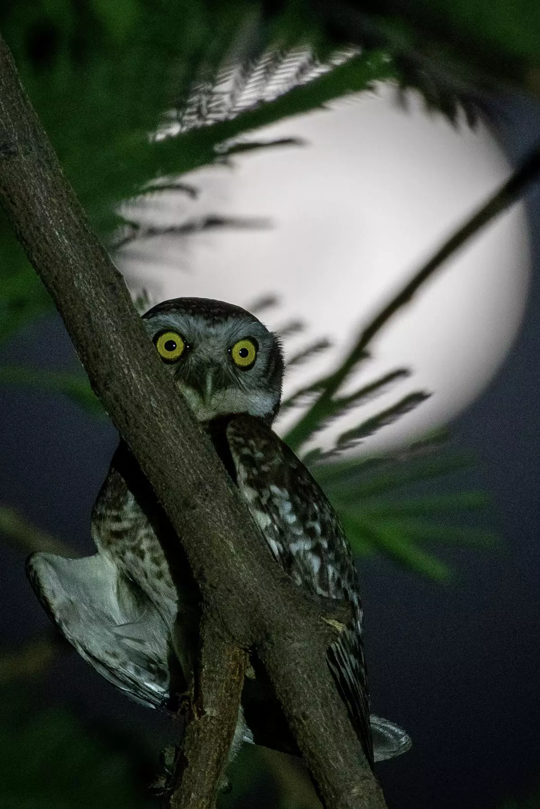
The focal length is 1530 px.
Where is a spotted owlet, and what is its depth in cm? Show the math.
Location: (160, 586)
Edges: (205, 301), (238, 735)
Apparent size = √((238 − 205)² + (735 − 301)²) = 435 px
Actual size ≈ 17.5 cm
Distance = focal length × actual size / apparent size = 1530 × 17.5 / 435 = 61.6 cm
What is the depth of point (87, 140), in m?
0.512
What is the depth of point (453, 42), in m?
0.515
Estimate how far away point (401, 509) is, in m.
0.595
